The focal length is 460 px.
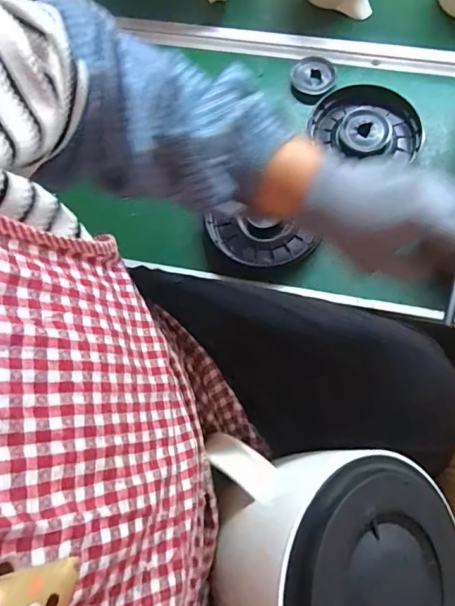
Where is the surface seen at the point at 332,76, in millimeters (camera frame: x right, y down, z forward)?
(140, -303, 550)

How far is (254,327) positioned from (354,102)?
0.32m

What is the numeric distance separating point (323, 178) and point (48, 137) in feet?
0.58

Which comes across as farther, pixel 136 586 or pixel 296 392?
pixel 296 392

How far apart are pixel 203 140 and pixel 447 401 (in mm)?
301

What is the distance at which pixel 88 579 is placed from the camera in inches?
8.84

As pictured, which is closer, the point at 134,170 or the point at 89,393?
the point at 89,393

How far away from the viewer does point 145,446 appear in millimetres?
270

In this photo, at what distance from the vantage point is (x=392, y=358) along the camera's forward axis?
408mm

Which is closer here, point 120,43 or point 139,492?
point 139,492

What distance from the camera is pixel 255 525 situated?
1.183 feet

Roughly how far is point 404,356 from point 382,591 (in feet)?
0.57

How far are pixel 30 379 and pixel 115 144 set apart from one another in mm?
166

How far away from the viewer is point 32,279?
23.4 cm

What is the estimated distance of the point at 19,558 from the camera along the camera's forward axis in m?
0.20

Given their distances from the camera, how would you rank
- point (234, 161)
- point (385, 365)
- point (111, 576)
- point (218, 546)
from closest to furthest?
point (111, 576) < point (234, 161) < point (218, 546) < point (385, 365)

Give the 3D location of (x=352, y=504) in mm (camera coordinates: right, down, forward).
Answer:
(79, 118, 304)

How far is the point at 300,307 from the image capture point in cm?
44.6

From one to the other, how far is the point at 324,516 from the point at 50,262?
21.7 cm

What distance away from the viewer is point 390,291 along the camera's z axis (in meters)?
0.48

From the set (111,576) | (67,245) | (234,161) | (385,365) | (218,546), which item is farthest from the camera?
(385,365)

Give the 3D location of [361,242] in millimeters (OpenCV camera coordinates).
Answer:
(93, -44, 304)

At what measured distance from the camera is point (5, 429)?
0.685 ft
